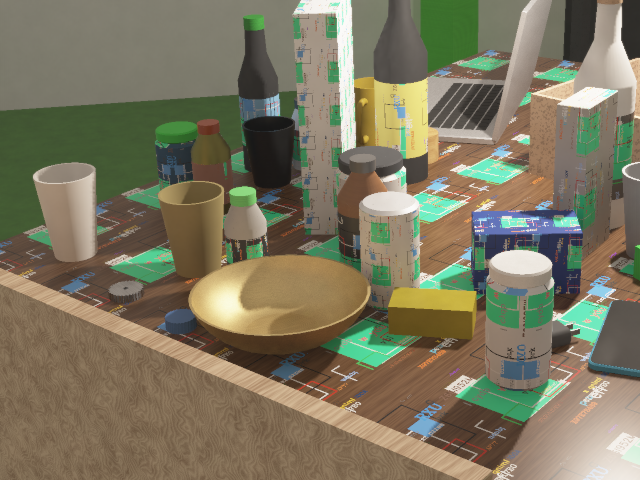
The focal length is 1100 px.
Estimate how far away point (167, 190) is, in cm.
134.4
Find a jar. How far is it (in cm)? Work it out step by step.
Position in the image: (519, 320)
Edges: (518, 390), (520, 250)
Apparent span = sqrt((520 - 518)^2 + (390 - 250)^2) = 140 px
Real span: about 13.4 cm
Depth = focal length * real span / apparent span = 1100 * 13.4 / 140 = 105.3 cm
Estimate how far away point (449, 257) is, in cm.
136.1
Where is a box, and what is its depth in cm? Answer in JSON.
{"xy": [529, 235], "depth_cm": 122.9}
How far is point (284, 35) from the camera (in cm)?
467.7
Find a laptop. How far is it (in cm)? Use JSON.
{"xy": [480, 98], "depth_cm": 193.3}
